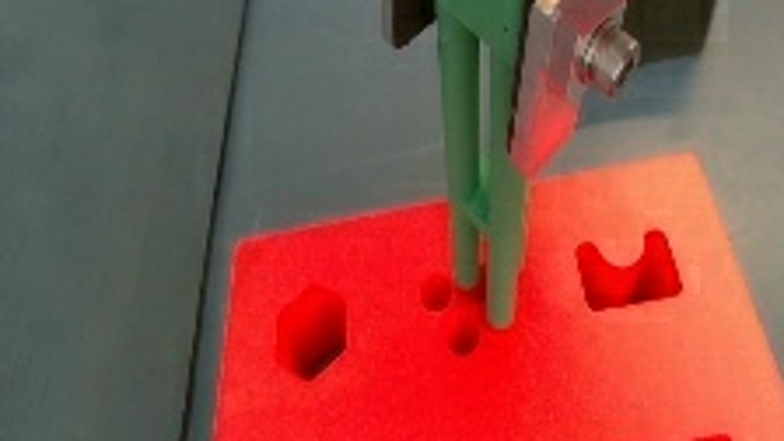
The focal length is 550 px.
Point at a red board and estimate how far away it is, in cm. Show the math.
Location: (645, 439)
Endpoints: (222, 398), (782, 391)
Size in the image = √((782 − 222)² + (398 − 391)²) = 560 px
Physical size ≈ 22.8 cm
Depth = focal length × physical size ÷ size in the image = 550 × 22.8 ÷ 560 = 22.4 cm
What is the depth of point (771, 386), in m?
0.21
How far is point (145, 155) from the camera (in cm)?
32.1
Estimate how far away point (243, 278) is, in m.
0.26
